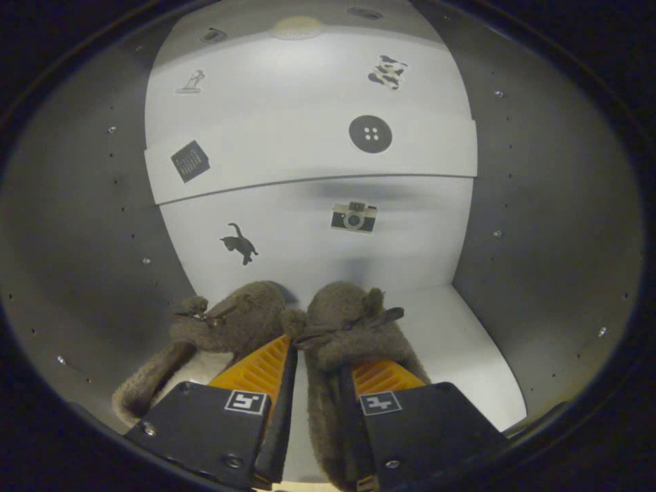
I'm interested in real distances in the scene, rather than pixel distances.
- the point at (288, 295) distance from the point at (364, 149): 19.4 centimetres
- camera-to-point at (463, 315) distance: 21.6 centimetres
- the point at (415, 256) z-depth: 23.6 centimetres
